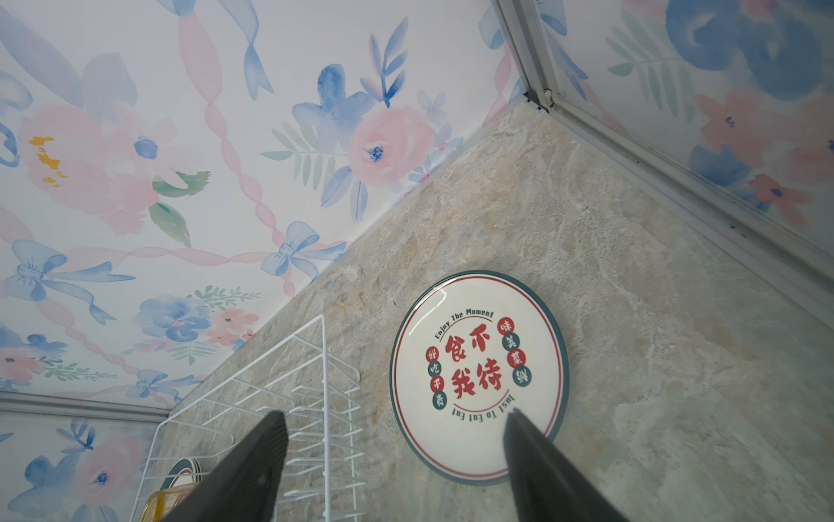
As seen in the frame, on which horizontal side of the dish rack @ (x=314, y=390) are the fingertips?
right
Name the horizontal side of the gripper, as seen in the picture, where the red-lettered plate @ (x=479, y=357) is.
right
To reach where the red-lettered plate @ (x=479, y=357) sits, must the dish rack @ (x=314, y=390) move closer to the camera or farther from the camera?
closer
